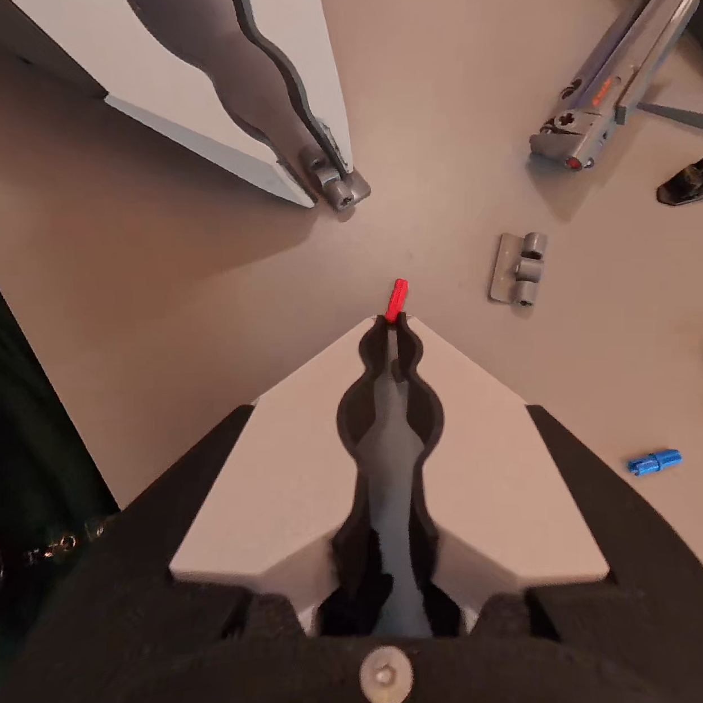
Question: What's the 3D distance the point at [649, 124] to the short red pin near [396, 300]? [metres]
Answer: Roughly 0.113 metres.

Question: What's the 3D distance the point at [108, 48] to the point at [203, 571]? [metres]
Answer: Roughly 0.123 metres.

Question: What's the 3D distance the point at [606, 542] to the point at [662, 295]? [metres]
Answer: Roughly 0.116 metres.

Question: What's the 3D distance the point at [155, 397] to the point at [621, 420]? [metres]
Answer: Roughly 0.156 metres.

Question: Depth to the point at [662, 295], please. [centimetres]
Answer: Roughly 14.5 centimetres.

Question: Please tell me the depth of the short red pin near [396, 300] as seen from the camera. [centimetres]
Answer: Roughly 15.3 centimetres.

